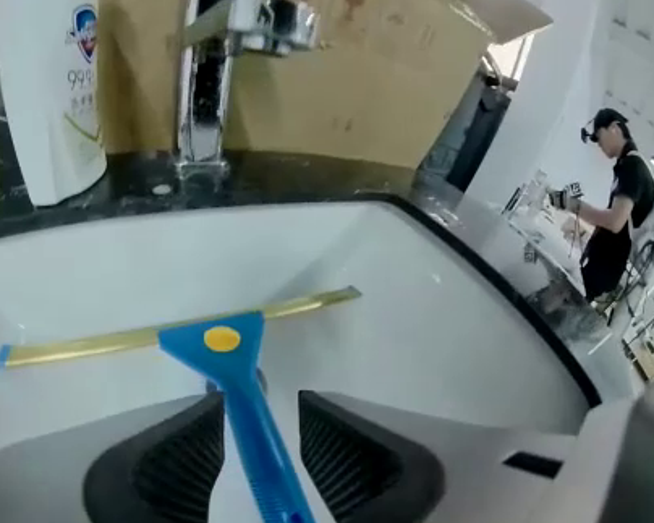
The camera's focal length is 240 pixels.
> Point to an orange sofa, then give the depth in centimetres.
No orange sofa visible.
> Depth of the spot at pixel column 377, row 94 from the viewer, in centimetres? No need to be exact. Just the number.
30
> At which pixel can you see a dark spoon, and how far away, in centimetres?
Dark spoon not found.
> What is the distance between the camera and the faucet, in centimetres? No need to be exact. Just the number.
14
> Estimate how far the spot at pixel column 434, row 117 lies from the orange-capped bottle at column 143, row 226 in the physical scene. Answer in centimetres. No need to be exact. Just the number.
Not in frame.
